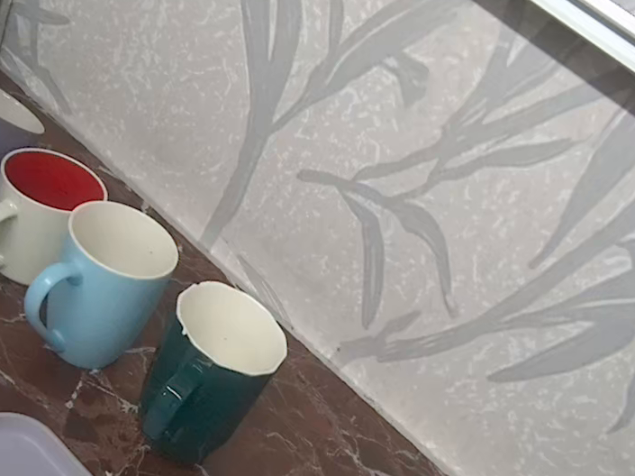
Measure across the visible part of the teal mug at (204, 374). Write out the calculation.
Actual size: about 7.2 cm
Edges: (160, 345), (250, 405)
Size in the image = sqrt((250 - 160)^2 + (405 - 345)^2) = 108 px
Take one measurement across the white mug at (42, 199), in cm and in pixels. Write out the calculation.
Actual size: about 10.9 cm
Edges: (4, 274), (66, 156)
Size in the image = sqrt((66 - 4)^2 + (274 - 156)^2) = 133 px
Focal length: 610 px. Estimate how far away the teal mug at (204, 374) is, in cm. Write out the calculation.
Depth = focal length * actual size / size in the image = 610 * 7.2 / 108 = 40.7 cm
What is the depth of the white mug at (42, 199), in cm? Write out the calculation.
Depth = focal length * actual size / size in the image = 610 * 10.9 / 133 = 50.0 cm
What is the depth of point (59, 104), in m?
0.783
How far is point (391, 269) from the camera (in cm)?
63.8
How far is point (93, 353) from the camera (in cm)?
47.2
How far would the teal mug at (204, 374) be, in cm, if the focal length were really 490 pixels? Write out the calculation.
Depth = focal length * actual size / size in the image = 490 * 7.2 / 108 = 32.7 cm
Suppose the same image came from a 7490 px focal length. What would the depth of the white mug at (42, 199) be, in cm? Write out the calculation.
Depth = focal length * actual size / size in the image = 7490 * 10.9 / 133 = 613.8 cm
